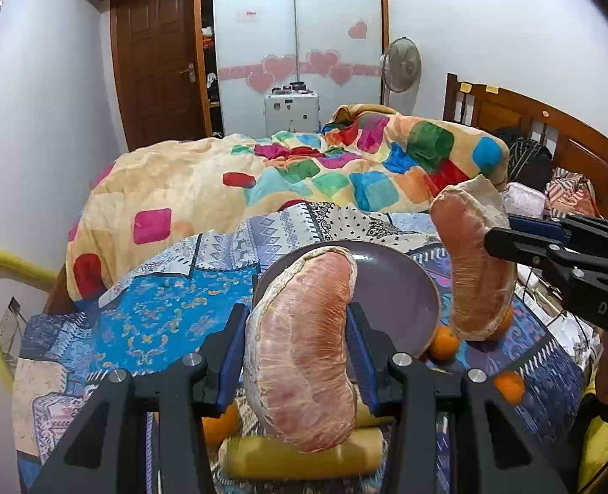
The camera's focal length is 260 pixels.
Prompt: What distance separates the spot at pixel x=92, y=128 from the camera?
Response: I'd say 1.43 meters.

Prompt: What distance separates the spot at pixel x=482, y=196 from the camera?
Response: I'd say 0.14 meters.

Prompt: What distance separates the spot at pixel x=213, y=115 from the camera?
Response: I'd say 1.73 meters.

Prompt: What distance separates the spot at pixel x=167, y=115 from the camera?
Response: I'd say 2.00 meters.

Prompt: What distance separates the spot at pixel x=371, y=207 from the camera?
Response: I'd say 0.57 meters.

